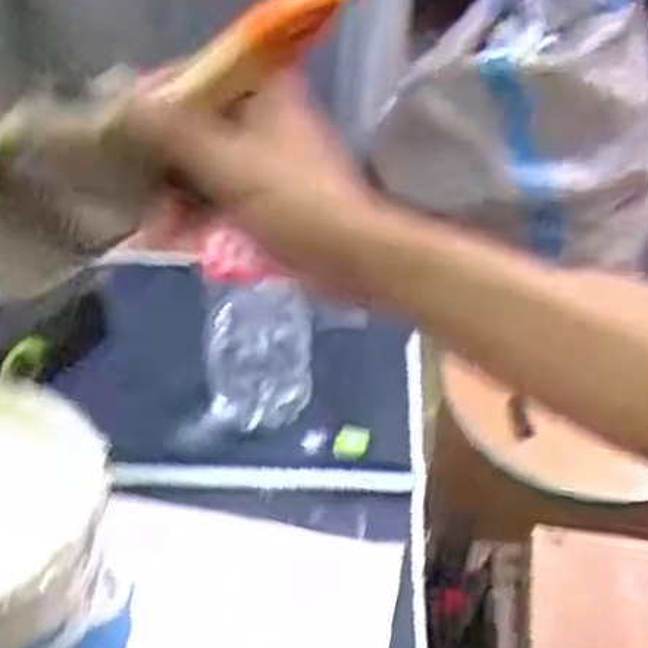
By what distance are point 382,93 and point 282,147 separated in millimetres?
1204

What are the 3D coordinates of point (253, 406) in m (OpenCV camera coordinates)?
(-0.065, 0.075, 0.908)

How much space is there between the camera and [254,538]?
0.811 meters

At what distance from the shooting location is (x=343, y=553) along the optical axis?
789mm

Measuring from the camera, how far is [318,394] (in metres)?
0.917

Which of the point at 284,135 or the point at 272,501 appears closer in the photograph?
the point at 284,135

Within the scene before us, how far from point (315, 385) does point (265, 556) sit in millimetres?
179

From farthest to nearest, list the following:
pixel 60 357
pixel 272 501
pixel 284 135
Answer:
1. pixel 60 357
2. pixel 272 501
3. pixel 284 135

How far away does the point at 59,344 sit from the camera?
3.086 ft

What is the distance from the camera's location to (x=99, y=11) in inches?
63.21

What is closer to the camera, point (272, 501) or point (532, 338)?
point (532, 338)

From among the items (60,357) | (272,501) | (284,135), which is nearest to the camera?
(284,135)

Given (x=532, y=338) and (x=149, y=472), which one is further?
(x=149, y=472)

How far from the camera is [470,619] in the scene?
0.992 m

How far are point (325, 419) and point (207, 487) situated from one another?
12.8cm

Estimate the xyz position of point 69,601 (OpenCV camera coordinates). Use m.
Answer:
(-0.160, 0.174, 0.607)

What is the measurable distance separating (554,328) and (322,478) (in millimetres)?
442

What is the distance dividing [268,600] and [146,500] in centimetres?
14.6

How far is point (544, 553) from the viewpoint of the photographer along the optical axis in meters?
0.984

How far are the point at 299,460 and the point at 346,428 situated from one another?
2.06 inches

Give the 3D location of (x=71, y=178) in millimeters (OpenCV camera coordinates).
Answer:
(-114, -65, 451)

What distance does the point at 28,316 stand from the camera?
929 millimetres

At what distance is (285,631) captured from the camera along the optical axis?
0.755m
